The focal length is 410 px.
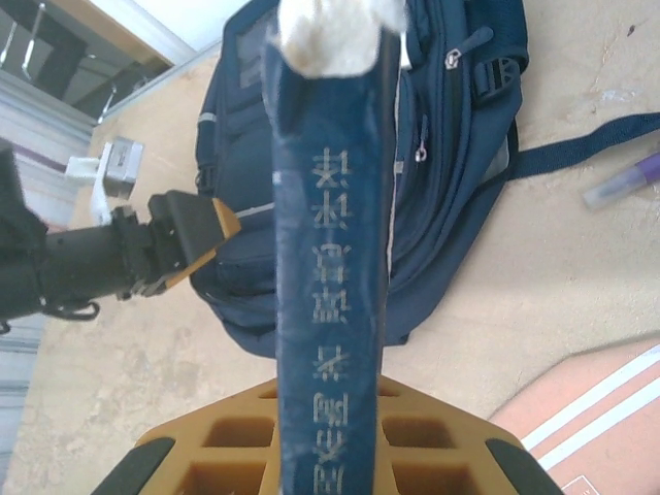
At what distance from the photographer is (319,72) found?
4.6 cm

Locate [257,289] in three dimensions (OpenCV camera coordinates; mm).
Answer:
(-64, 40, 369)

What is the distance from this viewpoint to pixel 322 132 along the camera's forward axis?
4.6 cm

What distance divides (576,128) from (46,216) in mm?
873

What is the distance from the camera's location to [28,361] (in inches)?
28.31

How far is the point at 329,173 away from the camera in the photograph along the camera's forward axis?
0.047m

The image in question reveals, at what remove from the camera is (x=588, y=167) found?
0.969 feet

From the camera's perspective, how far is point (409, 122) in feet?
1.010

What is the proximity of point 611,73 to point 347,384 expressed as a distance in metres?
0.363

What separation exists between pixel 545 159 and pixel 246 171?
278mm

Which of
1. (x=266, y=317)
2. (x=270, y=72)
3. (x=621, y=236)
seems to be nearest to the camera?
(x=270, y=72)

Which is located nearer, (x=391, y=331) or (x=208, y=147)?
(x=391, y=331)

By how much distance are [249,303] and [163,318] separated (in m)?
0.229

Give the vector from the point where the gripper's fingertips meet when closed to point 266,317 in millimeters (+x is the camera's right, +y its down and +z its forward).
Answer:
(-53, 28, 258)

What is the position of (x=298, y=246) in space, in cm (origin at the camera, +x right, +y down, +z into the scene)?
(-0.3, 0.0, 4.8)

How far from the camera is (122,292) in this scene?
1.029ft

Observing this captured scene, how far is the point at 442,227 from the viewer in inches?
11.74

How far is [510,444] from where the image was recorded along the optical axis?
0.203ft

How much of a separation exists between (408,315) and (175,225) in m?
0.192

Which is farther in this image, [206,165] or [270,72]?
[206,165]

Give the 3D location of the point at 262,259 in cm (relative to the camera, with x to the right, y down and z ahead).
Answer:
(-5.9, 1.3, 36.8)

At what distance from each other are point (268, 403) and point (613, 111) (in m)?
0.339

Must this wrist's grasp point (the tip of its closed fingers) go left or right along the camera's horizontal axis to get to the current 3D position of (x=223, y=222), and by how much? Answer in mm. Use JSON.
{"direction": "left", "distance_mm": 85}

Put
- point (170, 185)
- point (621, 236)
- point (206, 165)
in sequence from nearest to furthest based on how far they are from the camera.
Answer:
point (621, 236)
point (206, 165)
point (170, 185)

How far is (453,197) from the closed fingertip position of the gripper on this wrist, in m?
0.236

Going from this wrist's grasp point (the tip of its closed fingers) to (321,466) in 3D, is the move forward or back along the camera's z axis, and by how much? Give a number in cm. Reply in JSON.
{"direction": "back", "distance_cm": 4.3}

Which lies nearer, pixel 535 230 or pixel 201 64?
pixel 535 230
